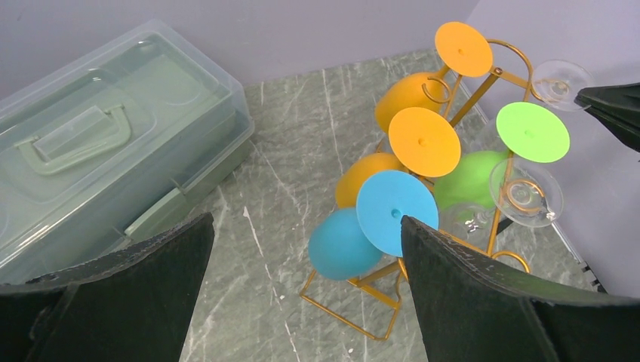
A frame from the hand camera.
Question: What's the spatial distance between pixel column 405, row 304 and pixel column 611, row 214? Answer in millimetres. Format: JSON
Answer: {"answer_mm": 453}

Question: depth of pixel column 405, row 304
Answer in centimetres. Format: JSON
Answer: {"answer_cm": 58.0}

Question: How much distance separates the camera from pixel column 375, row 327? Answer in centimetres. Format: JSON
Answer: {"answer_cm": 55.6}

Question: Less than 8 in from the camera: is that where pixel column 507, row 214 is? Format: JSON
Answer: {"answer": false}

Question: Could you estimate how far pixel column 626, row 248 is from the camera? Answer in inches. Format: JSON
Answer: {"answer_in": 24.7}

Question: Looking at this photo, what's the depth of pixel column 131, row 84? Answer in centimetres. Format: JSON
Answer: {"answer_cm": 43.3}

